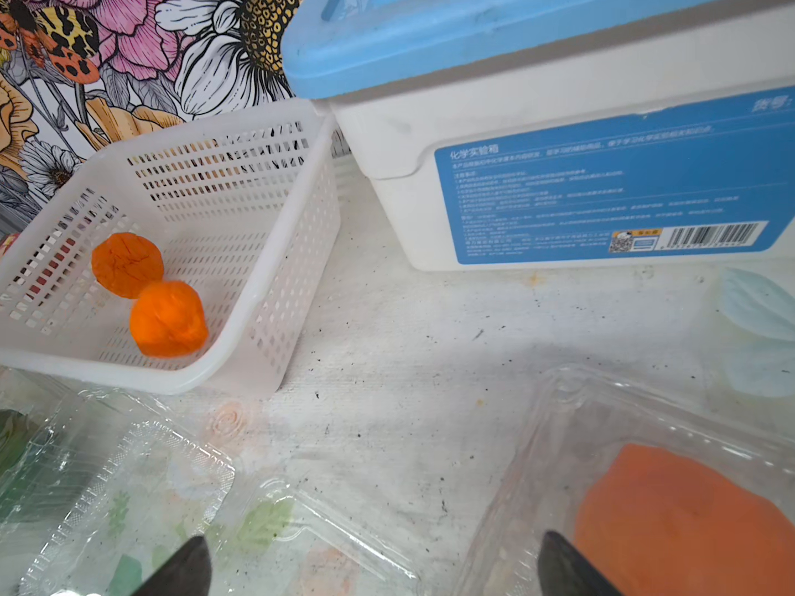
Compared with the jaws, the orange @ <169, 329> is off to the left.
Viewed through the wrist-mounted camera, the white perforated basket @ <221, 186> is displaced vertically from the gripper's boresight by 0.04 m up.
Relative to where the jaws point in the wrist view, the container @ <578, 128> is 0.09 m up.
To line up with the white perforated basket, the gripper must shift left.
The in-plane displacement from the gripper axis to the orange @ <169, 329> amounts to 0.18 m left and 0.05 m down.
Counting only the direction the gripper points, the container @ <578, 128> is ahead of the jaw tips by 0.15 m.
